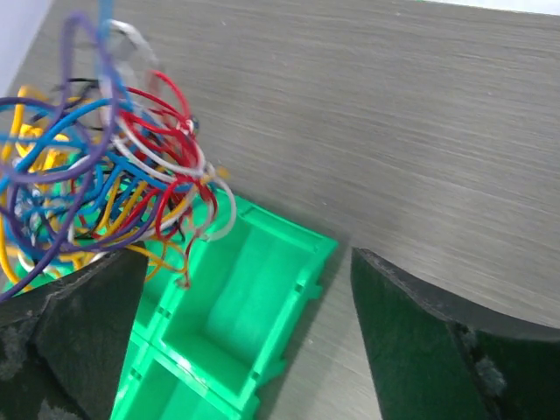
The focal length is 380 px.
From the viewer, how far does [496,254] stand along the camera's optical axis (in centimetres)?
37.3

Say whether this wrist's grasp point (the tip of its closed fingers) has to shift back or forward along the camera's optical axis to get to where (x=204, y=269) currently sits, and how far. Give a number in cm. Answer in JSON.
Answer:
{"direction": "forward", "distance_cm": 25.2}

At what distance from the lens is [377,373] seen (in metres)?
0.120

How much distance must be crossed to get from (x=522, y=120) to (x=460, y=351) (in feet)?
1.305

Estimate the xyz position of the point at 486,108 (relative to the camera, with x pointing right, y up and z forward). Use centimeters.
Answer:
(21.3, 10.6, 40.6)

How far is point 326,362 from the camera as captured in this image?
400 millimetres

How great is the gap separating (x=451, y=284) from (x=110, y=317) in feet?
1.142

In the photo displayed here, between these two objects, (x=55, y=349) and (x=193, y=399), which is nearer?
(x=55, y=349)

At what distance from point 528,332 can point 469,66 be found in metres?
0.424

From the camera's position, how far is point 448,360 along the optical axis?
0.256 feet

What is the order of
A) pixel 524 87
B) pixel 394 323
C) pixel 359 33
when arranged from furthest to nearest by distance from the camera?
pixel 359 33 → pixel 524 87 → pixel 394 323

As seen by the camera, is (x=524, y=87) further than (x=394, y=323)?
Yes

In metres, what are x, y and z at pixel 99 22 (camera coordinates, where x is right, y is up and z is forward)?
(-0.311, 0.323, 0.626)

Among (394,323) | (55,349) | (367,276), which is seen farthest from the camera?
(367,276)

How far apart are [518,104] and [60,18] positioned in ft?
2.520

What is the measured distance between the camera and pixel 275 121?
1.594ft

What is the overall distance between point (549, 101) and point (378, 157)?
16.7cm

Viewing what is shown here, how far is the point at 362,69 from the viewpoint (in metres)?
0.462

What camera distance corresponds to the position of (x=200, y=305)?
427 mm

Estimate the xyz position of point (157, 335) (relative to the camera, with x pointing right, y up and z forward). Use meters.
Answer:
(-0.128, -0.130, 0.382)

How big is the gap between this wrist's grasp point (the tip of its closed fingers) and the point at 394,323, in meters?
0.063

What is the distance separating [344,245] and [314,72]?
223 millimetres

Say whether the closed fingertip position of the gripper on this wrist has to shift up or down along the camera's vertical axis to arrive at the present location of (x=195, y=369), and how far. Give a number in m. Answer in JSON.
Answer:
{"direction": "down", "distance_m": 0.138}

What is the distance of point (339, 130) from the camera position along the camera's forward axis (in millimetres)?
454

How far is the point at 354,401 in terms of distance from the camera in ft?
1.258

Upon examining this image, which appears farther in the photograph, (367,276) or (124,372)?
(124,372)

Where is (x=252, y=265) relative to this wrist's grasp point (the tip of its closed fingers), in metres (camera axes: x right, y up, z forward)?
(-0.020, -0.049, 0.300)
